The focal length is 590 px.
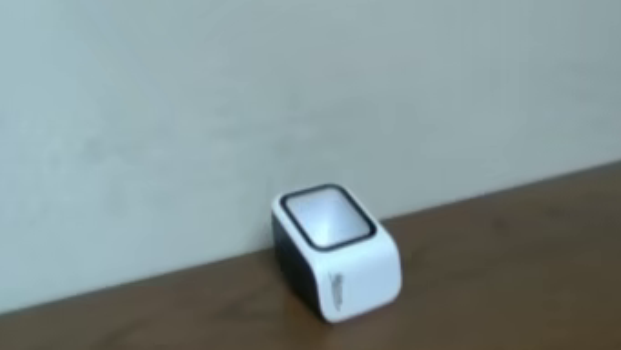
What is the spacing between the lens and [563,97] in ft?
2.59

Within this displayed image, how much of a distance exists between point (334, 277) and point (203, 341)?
0.425 ft

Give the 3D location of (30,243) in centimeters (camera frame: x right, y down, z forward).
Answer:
(-27.3, 6.7, 57.2)

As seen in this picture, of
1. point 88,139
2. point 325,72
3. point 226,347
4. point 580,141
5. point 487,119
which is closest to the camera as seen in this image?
point 226,347

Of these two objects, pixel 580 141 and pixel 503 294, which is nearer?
pixel 503 294

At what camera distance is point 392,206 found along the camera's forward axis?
28.80 inches

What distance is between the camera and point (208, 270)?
63.5cm

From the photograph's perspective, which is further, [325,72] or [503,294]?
[325,72]

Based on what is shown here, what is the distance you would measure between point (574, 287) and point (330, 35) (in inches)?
13.94

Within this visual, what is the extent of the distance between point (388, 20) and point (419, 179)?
198 millimetres

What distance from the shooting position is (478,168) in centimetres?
76.8

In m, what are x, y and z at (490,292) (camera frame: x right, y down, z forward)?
(0.176, 0.115, 0.569)

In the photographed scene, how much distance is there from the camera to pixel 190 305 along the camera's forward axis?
57.3 centimetres

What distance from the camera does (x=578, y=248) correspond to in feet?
2.10

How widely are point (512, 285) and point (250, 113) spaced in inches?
12.49

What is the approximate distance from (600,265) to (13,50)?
23.62 inches

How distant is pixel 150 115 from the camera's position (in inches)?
22.87

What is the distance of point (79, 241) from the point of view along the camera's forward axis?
0.59m

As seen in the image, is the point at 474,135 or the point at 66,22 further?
the point at 474,135

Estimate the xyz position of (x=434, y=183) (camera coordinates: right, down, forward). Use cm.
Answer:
(15.6, 1.1, 74.7)

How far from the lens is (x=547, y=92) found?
0.77 meters

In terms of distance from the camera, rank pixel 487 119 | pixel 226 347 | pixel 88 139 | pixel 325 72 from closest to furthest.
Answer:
pixel 226 347 < pixel 88 139 < pixel 325 72 < pixel 487 119

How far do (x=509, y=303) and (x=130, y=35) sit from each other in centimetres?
43.2
